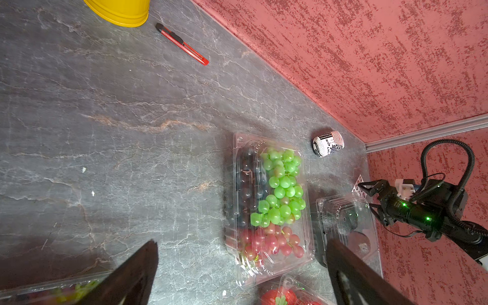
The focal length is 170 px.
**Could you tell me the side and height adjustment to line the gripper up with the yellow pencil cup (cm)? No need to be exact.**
left: 17 / up: 15

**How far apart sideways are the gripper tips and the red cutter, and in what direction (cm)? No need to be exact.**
left: 13

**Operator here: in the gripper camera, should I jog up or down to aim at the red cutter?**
up

